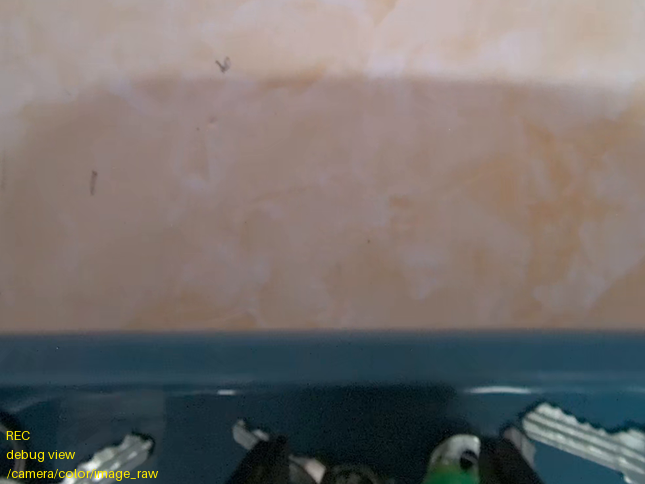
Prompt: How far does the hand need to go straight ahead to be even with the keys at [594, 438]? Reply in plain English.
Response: Close to 0.6 in.

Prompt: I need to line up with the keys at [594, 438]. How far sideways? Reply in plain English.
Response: For the keys at [594, 438]: 2.2 in right.

